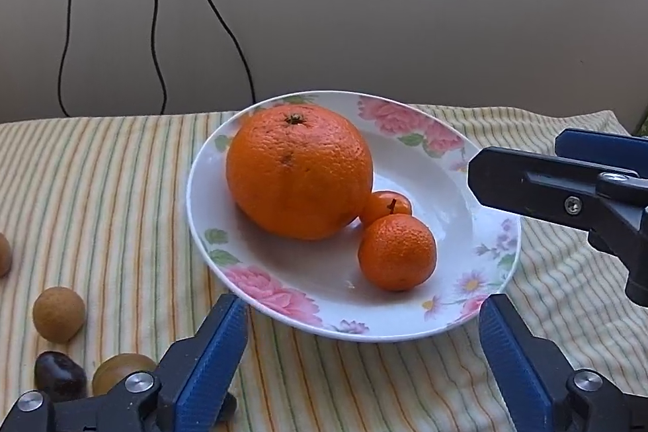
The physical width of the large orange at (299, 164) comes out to 7.0 centimeters.
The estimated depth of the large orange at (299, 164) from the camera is 17.4 centimeters.
